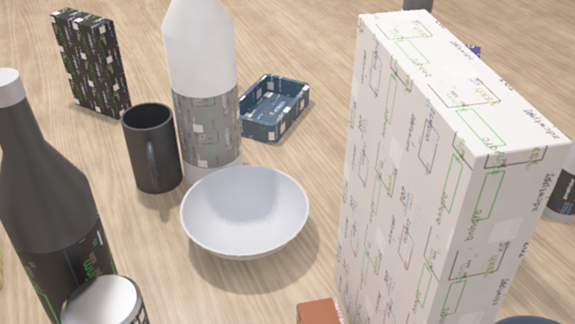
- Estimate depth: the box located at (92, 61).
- 804 mm from the camera.
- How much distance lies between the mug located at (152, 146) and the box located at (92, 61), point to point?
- About 251 mm apart.
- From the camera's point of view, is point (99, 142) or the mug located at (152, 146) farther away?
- Farther: point (99, 142)
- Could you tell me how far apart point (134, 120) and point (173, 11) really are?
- It's about 185 mm.
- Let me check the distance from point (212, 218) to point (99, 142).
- Around 272 mm, point to point.
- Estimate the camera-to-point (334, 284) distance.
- It's roughly 596 mm from the lens.
